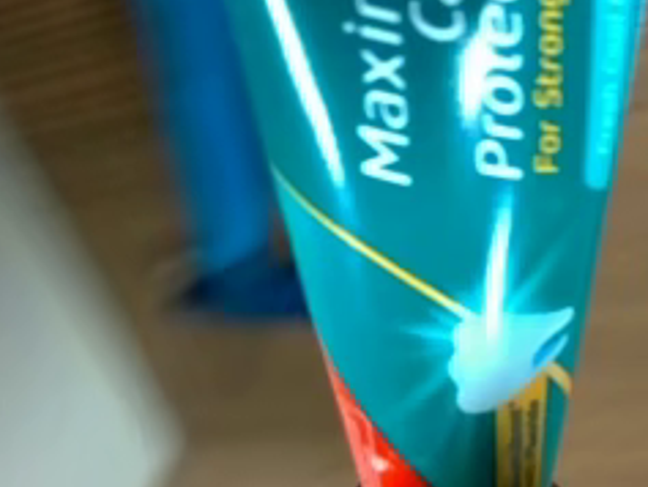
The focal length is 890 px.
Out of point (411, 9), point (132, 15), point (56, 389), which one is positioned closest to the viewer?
point (411, 9)

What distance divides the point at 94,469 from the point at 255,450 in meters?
0.04

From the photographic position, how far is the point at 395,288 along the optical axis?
6.2cm

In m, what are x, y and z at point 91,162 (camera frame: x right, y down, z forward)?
(-0.046, -0.017, 0.191)

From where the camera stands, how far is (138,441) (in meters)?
0.24

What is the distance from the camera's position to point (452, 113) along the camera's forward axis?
5.7 centimetres

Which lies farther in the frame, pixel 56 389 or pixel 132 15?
pixel 56 389

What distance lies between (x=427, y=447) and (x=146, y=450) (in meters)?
0.19

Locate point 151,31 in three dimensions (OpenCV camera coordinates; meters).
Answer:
(-0.027, -0.035, 0.150)

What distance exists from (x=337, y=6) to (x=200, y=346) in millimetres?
172

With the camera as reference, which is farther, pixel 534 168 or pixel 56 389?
pixel 56 389

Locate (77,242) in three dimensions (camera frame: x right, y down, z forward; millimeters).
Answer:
(-53, -1, 208)

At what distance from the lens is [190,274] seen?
0.20 meters

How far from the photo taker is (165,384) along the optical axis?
234 mm

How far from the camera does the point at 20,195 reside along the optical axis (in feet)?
0.66

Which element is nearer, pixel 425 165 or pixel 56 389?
pixel 425 165

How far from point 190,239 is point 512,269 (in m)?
0.14

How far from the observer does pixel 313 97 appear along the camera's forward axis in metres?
0.06

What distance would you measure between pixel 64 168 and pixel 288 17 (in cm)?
14.6

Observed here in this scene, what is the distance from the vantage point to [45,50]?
0.576 feet

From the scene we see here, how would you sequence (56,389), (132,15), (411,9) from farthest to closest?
1. (56,389)
2. (132,15)
3. (411,9)

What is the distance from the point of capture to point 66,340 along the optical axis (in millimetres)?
217
